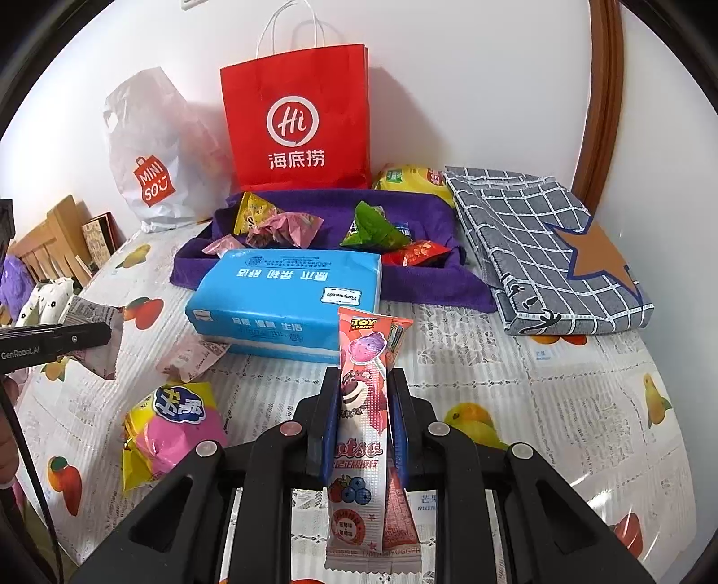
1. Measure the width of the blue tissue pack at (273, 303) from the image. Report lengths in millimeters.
Roughly 92 millimeters.
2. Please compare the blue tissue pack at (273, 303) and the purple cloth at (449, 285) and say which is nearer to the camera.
The blue tissue pack.
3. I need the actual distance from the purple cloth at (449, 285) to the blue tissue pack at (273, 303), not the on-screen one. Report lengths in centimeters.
Roughly 16.1 centimeters.
